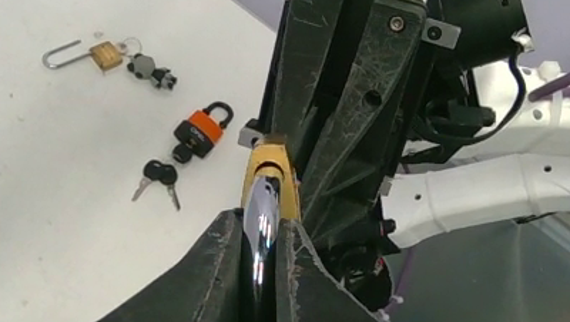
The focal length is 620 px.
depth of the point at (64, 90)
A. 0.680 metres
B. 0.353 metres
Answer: A
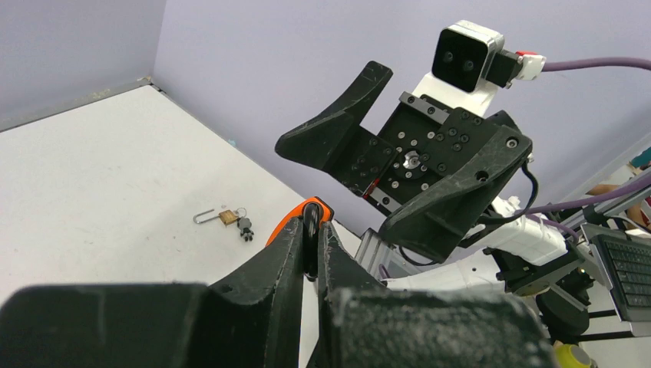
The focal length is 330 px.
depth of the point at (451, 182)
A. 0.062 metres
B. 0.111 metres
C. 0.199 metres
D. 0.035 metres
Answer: C
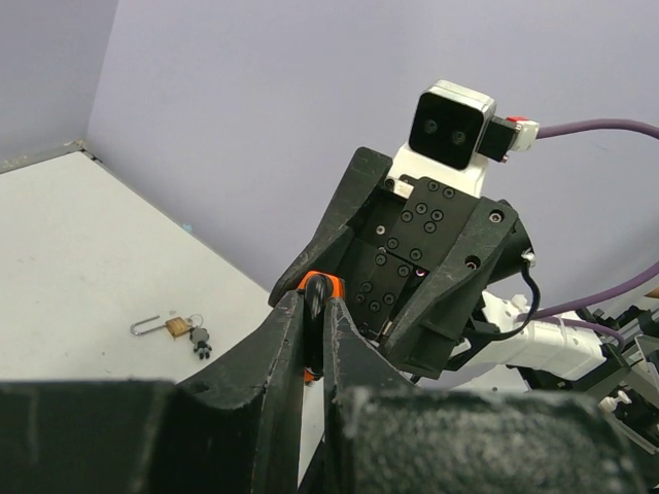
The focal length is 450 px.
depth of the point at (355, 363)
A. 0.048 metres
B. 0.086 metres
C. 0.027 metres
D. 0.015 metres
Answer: B
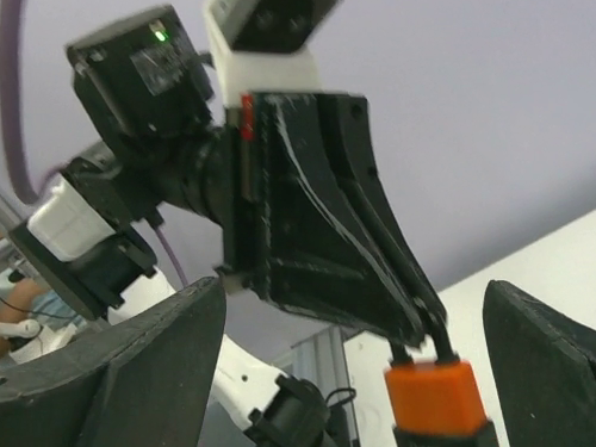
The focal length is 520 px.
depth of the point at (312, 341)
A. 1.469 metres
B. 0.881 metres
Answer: B
